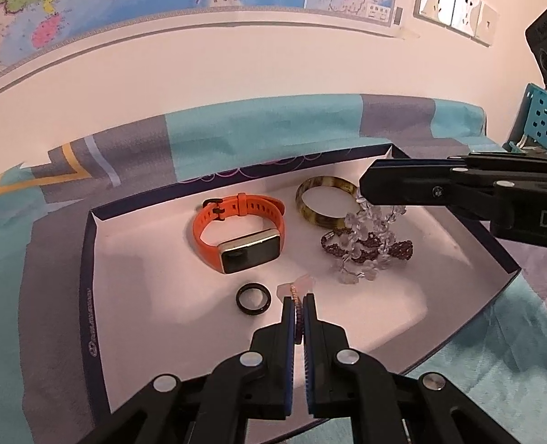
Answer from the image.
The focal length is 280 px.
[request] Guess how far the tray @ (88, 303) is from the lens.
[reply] The camera is 0.139 metres from the tray @ (88, 303).
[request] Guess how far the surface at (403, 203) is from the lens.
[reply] The camera is 0.119 metres from the surface at (403, 203).
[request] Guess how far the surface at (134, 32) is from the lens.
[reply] The camera is 0.203 metres from the surface at (134, 32).
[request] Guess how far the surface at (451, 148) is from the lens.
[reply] The camera is 0.345 metres from the surface at (451, 148).
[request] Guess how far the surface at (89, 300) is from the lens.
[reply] The camera is 0.142 metres from the surface at (89, 300).
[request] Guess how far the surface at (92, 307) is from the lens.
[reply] The camera is 0.142 metres from the surface at (92, 307).
